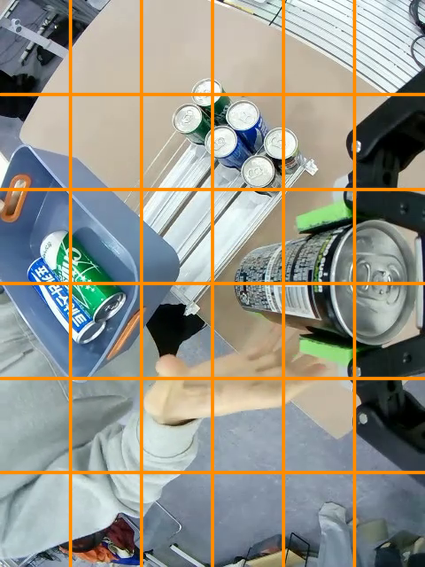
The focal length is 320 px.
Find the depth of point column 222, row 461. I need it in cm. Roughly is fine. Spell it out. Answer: One hundred sixty-nine centimetres
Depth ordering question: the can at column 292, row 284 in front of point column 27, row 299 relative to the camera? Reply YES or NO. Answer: YES
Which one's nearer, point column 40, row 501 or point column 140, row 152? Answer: Point column 40, row 501
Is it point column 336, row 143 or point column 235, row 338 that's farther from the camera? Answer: Point column 235, row 338
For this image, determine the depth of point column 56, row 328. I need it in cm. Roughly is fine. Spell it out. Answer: Forty centimetres
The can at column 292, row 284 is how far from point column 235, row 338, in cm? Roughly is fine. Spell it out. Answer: Fifty-two centimetres
